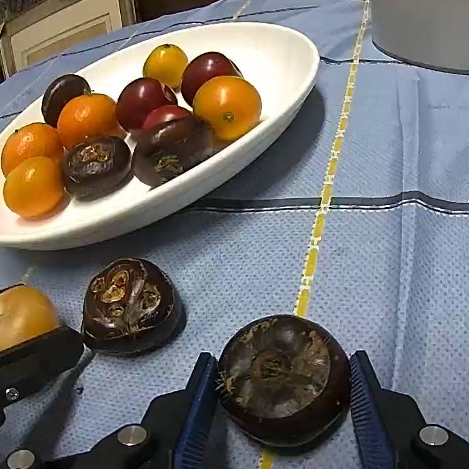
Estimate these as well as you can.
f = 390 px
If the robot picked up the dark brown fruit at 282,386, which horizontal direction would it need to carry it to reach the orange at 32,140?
Left.

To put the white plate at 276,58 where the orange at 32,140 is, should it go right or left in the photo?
Left.

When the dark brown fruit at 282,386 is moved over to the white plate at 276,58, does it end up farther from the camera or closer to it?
Farther.

